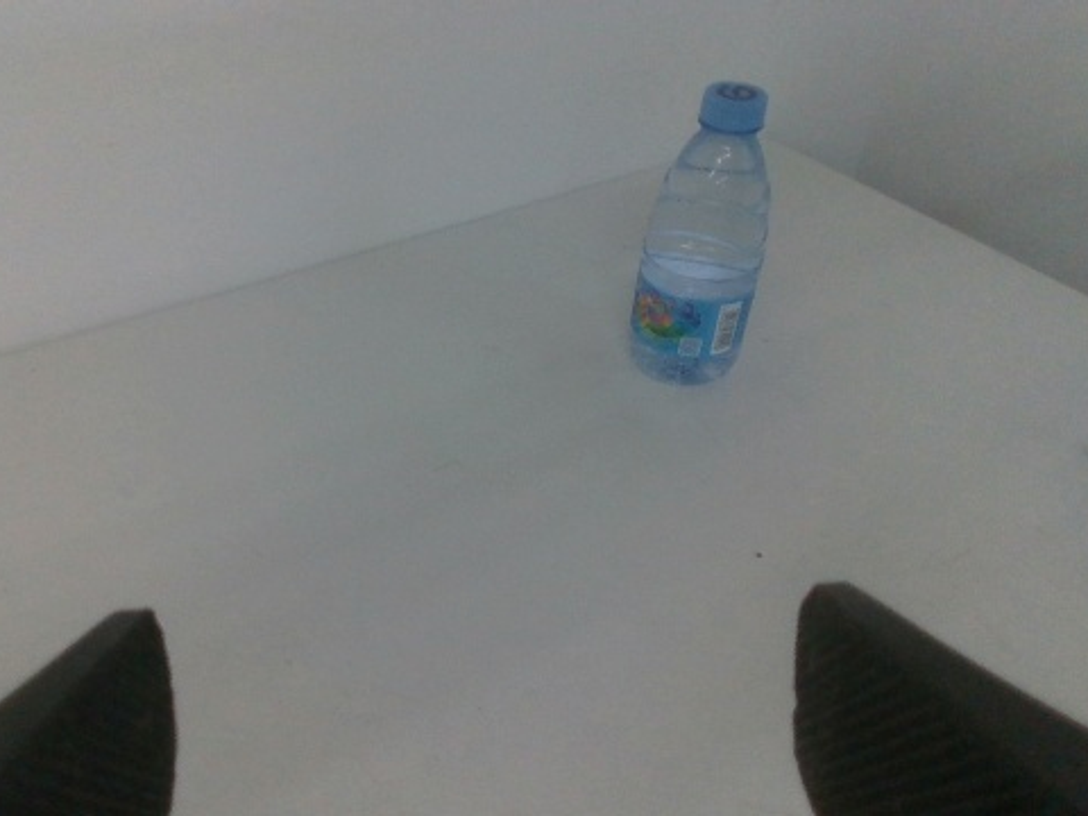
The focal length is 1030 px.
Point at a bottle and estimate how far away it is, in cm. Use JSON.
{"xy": [699, 270], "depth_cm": 53.8}
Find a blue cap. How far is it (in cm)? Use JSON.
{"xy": [735, 100], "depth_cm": 51.1}
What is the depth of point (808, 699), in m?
0.116
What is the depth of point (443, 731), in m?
0.415
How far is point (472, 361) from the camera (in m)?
0.634
